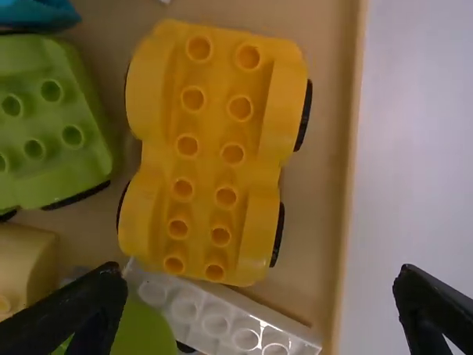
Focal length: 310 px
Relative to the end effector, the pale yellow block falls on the left.
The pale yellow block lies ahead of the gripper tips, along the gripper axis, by 1.4 inches.
